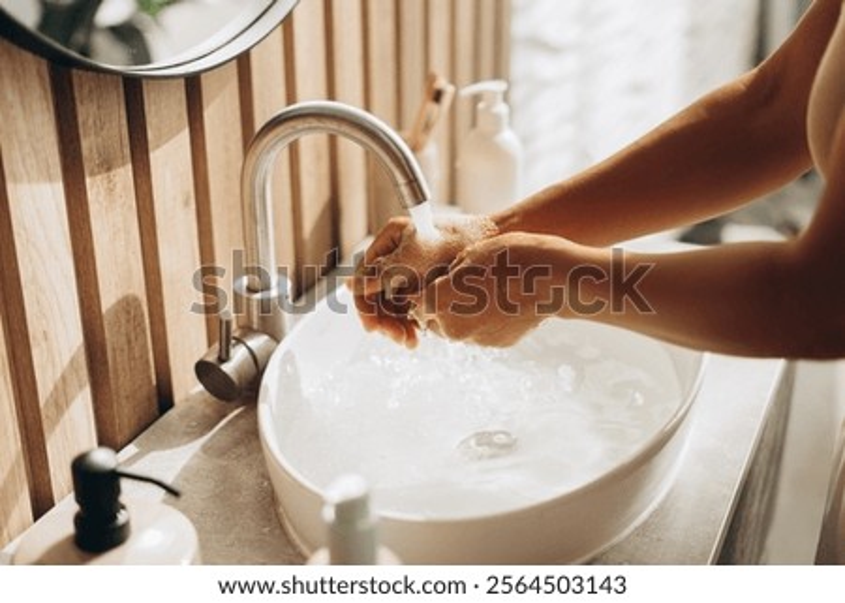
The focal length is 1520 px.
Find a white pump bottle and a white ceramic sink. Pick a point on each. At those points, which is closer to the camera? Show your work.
White pump bottle: at (489, 153), depth ≈ 170.2 cm
White ceramic sink: at (477, 434), depth ≈ 135.3 cm
Comparison: 135.3 < 170.2
Answer: white ceramic sink
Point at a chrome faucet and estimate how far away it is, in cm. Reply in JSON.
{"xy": [260, 233], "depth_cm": 136.6}
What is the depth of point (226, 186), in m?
1.436
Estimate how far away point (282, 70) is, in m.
1.509
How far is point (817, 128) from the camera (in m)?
1.134
